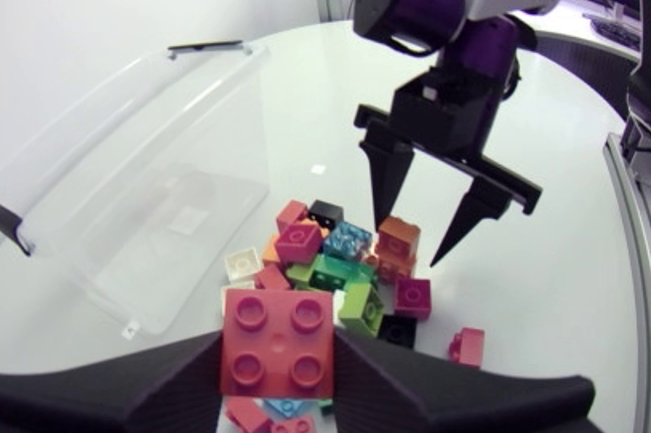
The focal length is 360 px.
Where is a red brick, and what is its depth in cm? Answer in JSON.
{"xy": [279, 347], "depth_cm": 9.6}
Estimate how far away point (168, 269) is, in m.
0.314
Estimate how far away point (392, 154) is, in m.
0.269
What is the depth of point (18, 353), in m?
0.343
